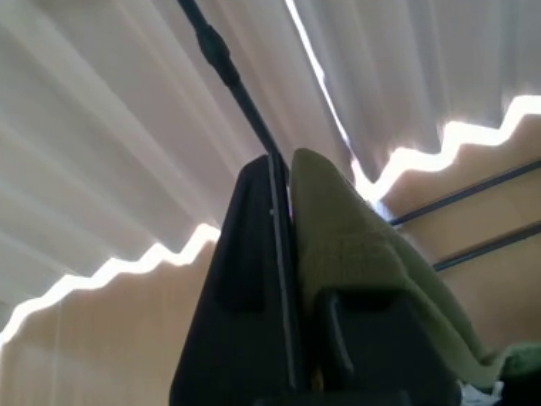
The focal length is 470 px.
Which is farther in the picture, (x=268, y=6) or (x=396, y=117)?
(x=396, y=117)

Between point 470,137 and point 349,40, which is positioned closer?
point 349,40

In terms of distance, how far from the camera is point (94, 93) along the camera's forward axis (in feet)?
3.16

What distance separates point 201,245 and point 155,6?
33.27 inches

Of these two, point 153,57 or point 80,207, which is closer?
point 153,57

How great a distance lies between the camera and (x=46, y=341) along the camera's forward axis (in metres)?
1.55

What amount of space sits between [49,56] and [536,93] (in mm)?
1191

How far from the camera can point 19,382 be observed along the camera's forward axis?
1519 millimetres

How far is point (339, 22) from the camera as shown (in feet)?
3.11

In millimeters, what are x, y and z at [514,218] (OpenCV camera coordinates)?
(611, 38, 1196)

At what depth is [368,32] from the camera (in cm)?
99.4

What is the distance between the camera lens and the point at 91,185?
1204mm

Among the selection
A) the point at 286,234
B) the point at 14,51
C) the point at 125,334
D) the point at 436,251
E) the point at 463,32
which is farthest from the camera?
the point at 125,334

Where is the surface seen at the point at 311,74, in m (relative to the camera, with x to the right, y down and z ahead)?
(0.088, -0.282, 1.025)

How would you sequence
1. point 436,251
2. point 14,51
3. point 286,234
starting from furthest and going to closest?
point 436,251 → point 14,51 → point 286,234

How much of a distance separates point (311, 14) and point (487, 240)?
715 mm

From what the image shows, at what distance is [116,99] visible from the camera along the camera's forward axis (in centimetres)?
96.5

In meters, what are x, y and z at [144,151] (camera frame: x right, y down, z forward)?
(-0.312, -0.128, 1.144)

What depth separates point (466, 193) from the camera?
1.26 m

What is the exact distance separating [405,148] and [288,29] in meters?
0.58

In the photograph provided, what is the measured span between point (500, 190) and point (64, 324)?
1404 millimetres

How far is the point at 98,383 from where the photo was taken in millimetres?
1410

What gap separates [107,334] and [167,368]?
10.39 inches
